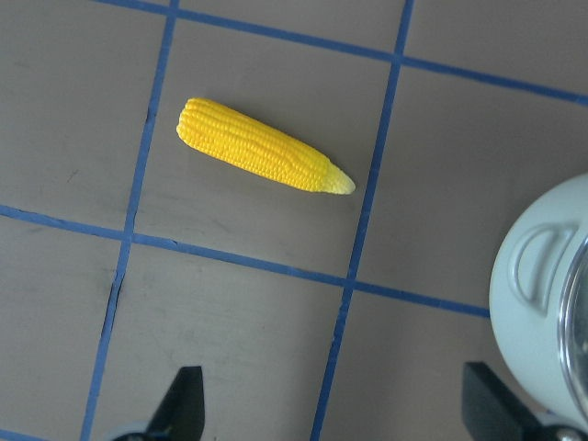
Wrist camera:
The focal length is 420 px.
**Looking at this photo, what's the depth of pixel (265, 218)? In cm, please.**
45 cm

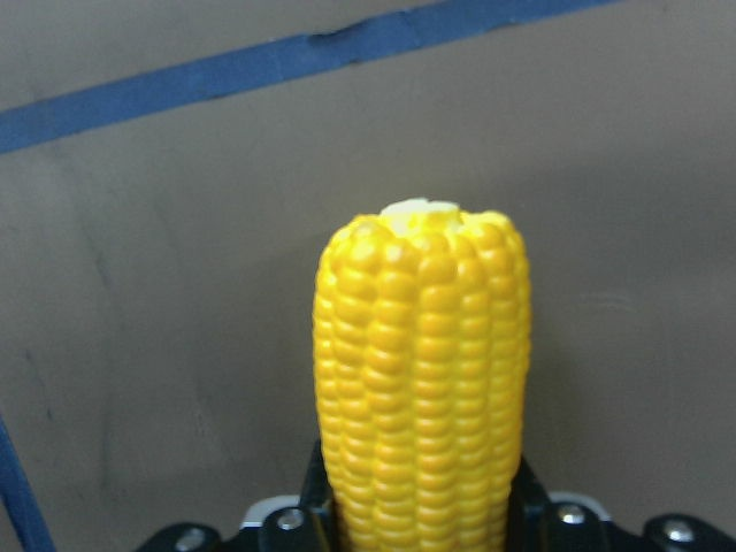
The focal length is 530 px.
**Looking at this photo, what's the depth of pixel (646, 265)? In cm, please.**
15 cm

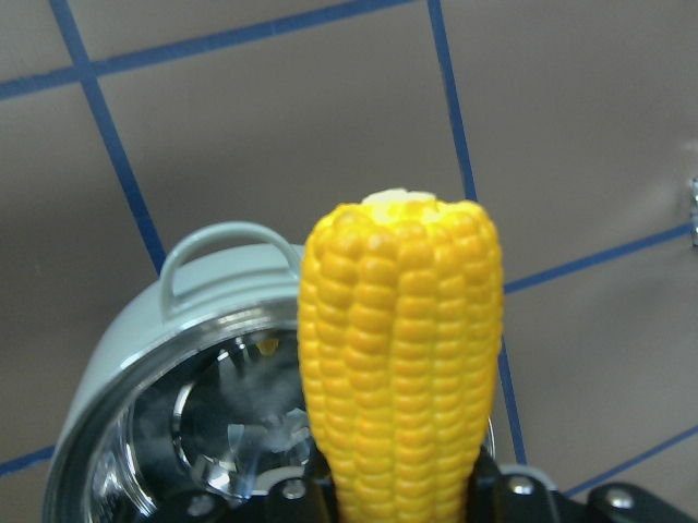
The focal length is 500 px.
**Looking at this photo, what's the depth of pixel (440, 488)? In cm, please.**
12 cm

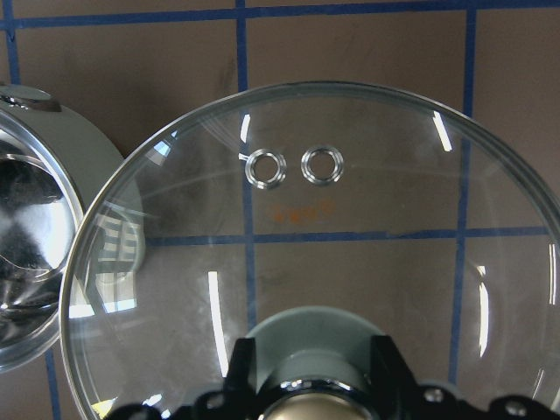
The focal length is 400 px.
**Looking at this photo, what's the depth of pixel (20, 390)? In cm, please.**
49 cm

